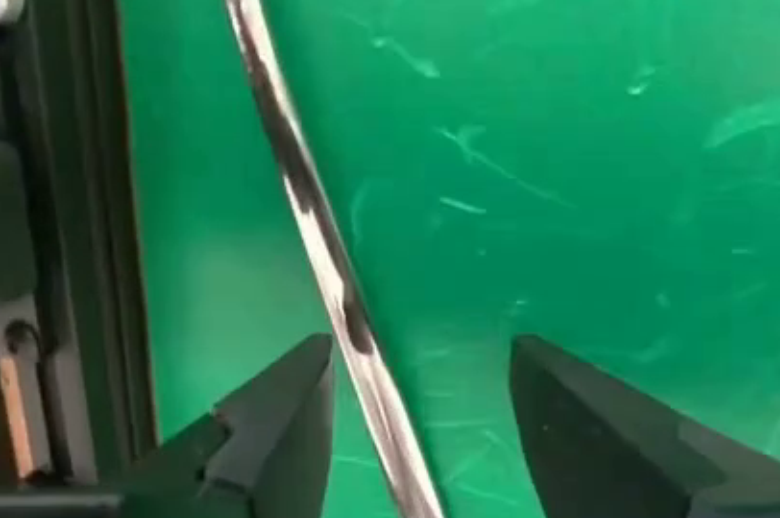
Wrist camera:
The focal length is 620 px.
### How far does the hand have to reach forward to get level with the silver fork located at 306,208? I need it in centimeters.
2.6 cm

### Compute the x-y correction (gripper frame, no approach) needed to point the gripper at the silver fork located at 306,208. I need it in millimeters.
left: 23 mm, up: 21 mm

